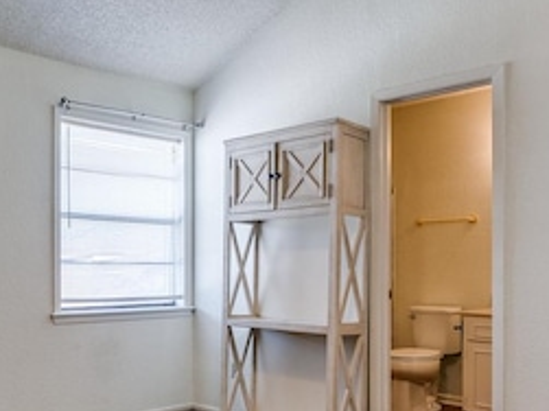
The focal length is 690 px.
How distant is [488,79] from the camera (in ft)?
12.2

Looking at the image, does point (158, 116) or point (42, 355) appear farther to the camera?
point (158, 116)

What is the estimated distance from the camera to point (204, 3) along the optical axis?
4.26 metres

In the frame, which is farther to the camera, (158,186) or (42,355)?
(158,186)

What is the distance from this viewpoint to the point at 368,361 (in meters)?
4.06

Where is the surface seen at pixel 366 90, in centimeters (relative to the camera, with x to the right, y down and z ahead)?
(49, -65, 416)

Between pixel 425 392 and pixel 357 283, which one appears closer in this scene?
pixel 357 283

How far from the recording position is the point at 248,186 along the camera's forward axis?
430 cm

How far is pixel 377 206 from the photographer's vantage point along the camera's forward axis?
161 inches

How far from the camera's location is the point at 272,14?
459 cm

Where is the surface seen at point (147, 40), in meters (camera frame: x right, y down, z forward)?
(-0.82, -1.05, 4.38)

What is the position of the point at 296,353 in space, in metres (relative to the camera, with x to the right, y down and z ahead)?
(0.12, 0.91, 4.28)

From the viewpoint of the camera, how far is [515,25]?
368cm

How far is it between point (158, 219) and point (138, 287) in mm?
515

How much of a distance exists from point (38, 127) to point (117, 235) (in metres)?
0.91

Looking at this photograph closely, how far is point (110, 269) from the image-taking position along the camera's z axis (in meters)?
4.49

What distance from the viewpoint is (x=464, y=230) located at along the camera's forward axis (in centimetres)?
560

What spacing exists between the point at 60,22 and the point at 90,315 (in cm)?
182

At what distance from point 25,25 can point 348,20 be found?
1.89 m

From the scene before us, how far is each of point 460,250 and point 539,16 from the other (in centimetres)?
236

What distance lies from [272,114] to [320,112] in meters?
0.39
